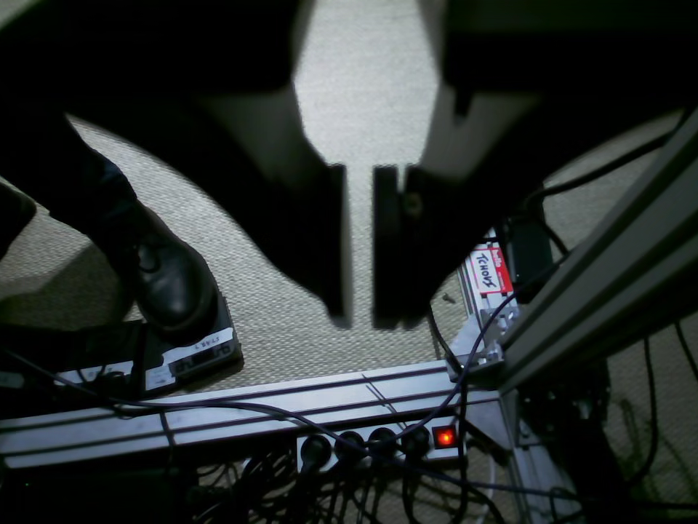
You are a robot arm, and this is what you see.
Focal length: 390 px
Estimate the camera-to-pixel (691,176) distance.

Looks like 18.2 cm.

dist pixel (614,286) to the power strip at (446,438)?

roughly 32.7 cm

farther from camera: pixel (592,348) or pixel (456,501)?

That's pixel (456,501).

